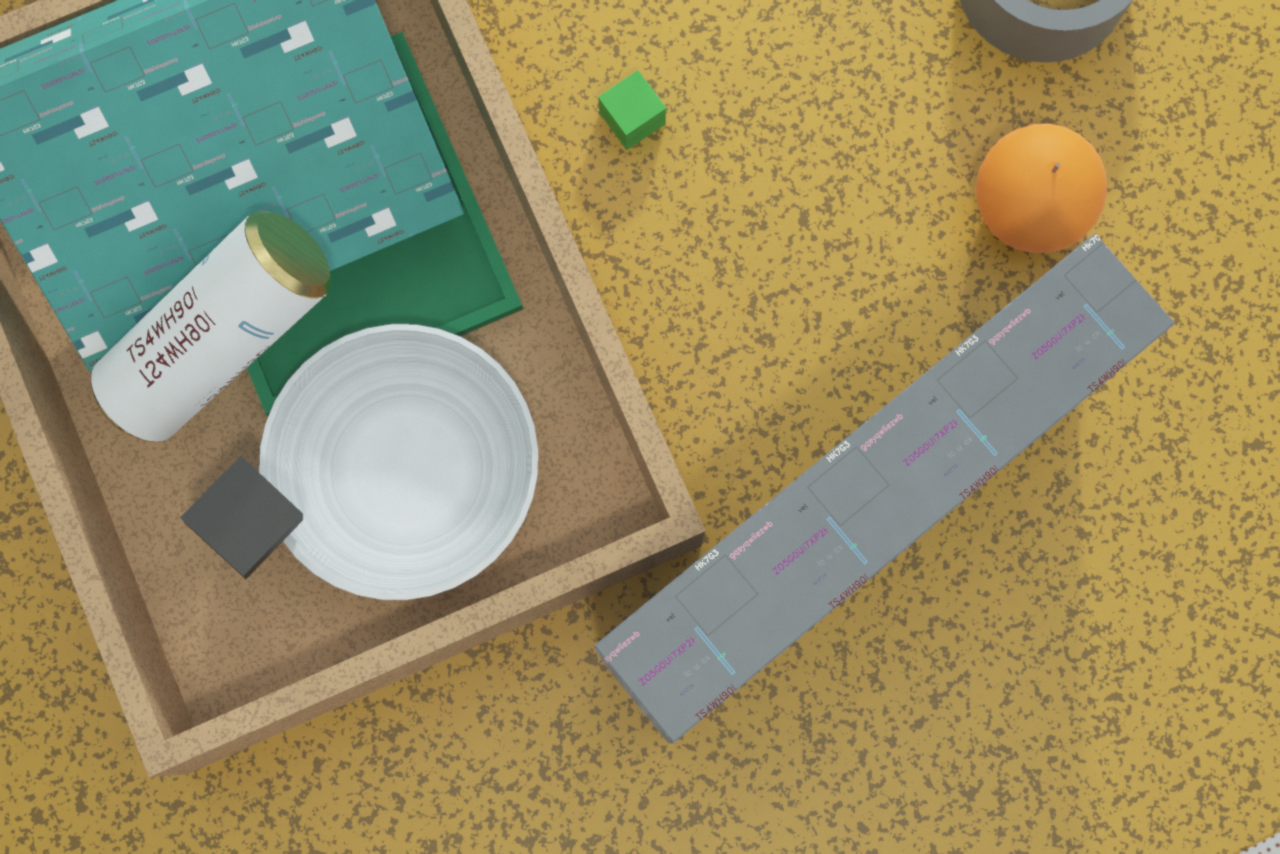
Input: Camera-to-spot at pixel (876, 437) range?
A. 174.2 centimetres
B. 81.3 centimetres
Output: B
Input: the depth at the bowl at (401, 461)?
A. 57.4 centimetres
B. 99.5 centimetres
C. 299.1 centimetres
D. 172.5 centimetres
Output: B
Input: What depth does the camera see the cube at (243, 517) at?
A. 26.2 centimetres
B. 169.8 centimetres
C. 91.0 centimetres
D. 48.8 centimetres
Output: C
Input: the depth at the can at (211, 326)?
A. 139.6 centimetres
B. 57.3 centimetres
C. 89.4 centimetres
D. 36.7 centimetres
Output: C
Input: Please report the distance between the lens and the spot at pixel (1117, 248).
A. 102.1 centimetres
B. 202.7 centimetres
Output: A
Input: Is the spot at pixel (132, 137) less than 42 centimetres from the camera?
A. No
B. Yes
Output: A
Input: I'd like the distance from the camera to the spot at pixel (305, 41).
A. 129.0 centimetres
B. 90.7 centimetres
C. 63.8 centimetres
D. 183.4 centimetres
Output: B
